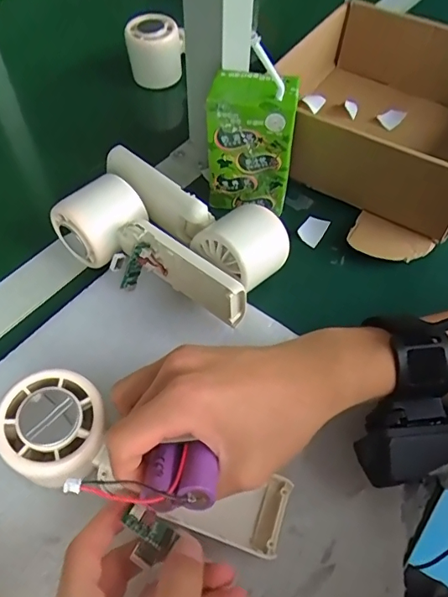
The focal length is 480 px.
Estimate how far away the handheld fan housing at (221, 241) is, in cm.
37.4
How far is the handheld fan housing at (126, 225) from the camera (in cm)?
34.9
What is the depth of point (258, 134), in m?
0.37
